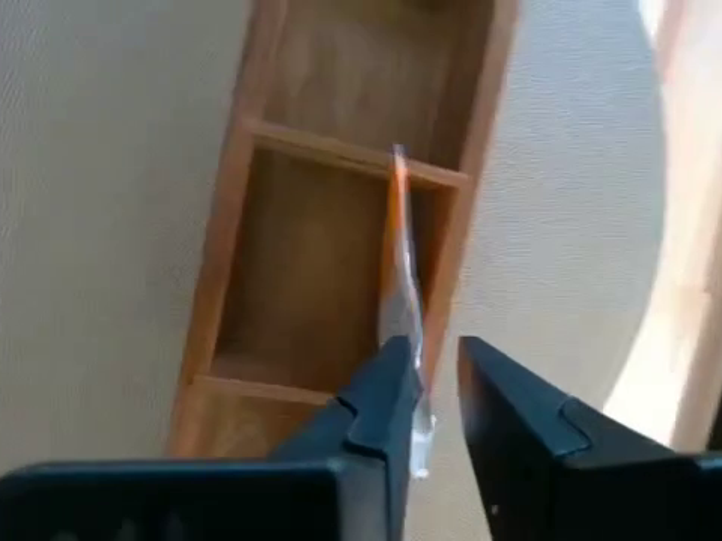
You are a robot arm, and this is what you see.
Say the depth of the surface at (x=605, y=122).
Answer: 208mm
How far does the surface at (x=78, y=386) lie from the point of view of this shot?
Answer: 184mm
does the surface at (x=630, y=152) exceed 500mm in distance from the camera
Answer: No
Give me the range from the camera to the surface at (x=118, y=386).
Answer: 187mm
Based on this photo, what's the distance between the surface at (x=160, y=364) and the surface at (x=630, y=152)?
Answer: 219mm
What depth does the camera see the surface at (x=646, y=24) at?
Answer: 206mm
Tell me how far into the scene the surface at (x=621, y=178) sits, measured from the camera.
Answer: 214mm
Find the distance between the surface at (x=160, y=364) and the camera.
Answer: 189mm
